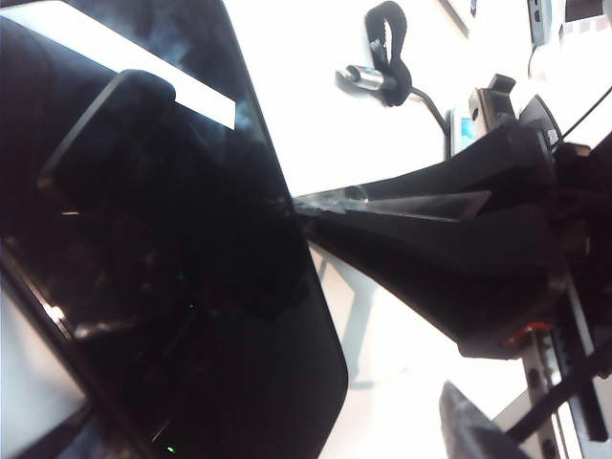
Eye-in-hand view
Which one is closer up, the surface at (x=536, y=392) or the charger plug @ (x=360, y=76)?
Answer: The surface at (x=536, y=392) is nearer.
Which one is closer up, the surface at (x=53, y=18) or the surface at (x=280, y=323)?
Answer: The surface at (x=53, y=18) is nearer.
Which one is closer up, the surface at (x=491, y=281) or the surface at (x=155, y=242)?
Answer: The surface at (x=155, y=242) is nearer.
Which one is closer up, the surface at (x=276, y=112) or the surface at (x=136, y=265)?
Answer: The surface at (x=136, y=265) is nearer.
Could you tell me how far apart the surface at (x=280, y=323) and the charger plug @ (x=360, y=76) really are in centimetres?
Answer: The distance is about 10.6 cm.
